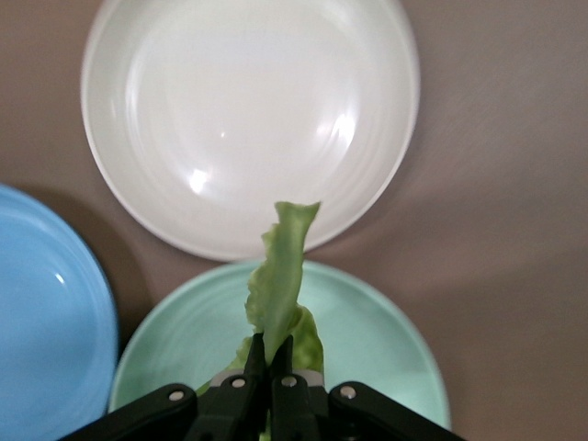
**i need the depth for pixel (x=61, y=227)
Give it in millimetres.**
Estimated at 216 mm.

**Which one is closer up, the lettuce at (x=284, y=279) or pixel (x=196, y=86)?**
That would be the lettuce at (x=284, y=279).

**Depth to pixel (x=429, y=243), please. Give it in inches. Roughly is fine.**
Its depth is about 9 in.

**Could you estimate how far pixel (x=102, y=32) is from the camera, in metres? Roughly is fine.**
Close to 0.21 m.

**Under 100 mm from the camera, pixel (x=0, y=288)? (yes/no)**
no

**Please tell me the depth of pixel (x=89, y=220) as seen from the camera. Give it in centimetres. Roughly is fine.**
It's 24 cm away.

